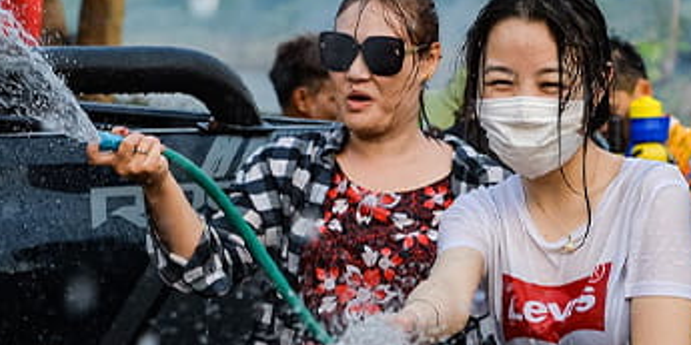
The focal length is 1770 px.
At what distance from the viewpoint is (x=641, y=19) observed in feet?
70.5

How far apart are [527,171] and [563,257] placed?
0.59ft

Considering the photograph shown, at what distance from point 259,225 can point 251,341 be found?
320 mm

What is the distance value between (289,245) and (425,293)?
0.79 meters

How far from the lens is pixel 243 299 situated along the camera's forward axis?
430cm

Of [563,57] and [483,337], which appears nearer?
[563,57]

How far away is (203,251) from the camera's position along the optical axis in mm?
3687

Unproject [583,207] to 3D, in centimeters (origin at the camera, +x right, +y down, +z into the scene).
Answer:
(45, 7, 333)

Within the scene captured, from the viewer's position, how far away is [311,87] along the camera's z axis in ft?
23.5

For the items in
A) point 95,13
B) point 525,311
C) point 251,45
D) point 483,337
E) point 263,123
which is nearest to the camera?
point 525,311

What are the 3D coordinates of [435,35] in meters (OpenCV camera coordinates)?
(0.21, -0.33, 4.21)

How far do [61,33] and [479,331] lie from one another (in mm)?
6663

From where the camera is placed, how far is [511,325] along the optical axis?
10.9ft

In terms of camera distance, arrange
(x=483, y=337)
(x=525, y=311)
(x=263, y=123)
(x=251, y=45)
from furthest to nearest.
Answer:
1. (x=251, y=45)
2. (x=263, y=123)
3. (x=483, y=337)
4. (x=525, y=311)

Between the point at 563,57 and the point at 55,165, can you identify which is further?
the point at 55,165

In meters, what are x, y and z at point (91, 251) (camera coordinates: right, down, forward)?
(-0.59, 0.18, 4.09)

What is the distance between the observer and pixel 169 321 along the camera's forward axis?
4191mm

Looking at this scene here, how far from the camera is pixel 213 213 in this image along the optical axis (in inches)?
166

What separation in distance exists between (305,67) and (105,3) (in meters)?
4.50

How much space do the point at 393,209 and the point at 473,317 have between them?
31 cm

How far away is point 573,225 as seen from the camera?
3.32 metres

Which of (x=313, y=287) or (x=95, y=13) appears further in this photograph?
(x=95, y=13)

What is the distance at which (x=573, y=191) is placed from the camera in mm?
3353
